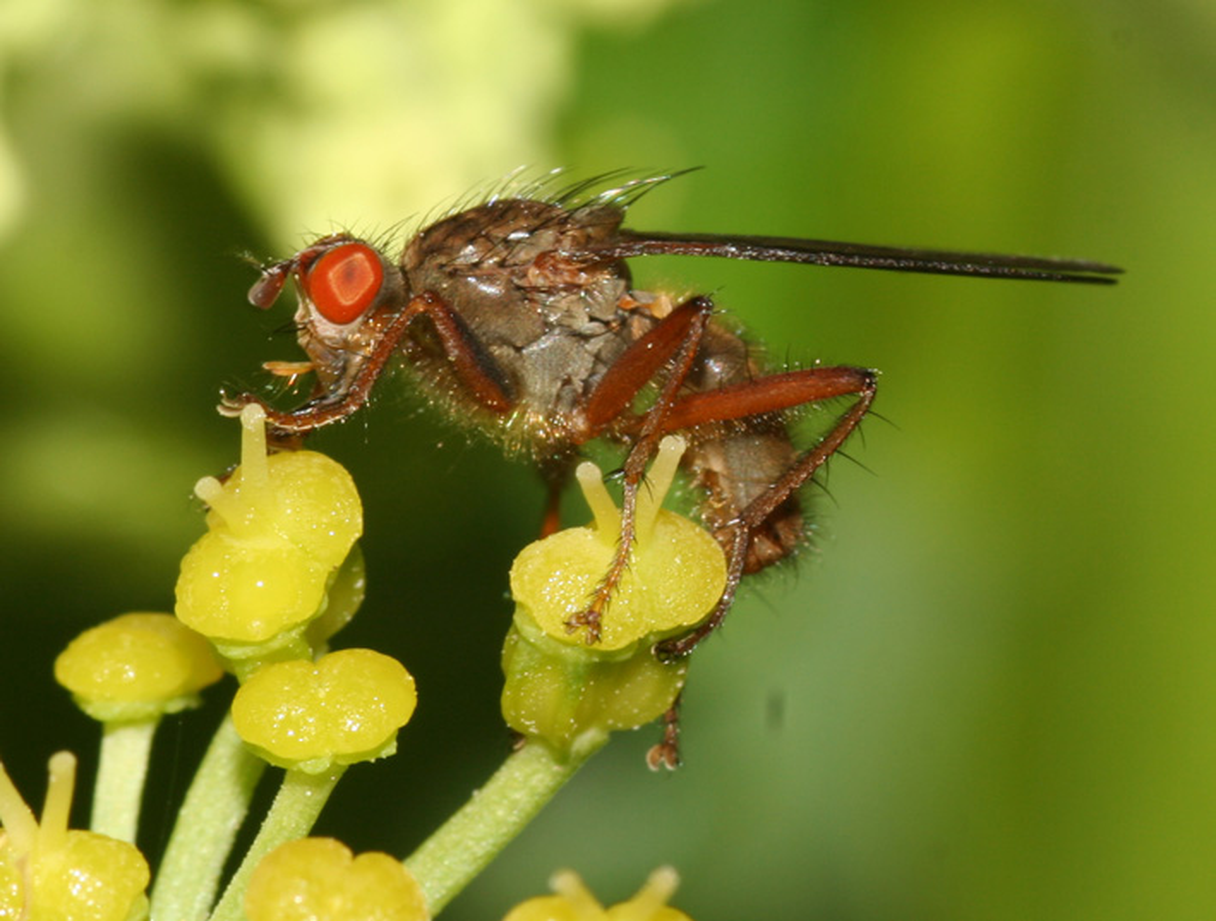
Need the scathophaga suilla fly at pixel x=592, y=355's length. Reply in plain English. Best guess, 1.0 centimeters.
Could you estimate how far the scathophaga suilla fly at pixel x=592, y=355 is from the camera? Reply in plain English. It's roughly 3.7 centimeters from the lens.
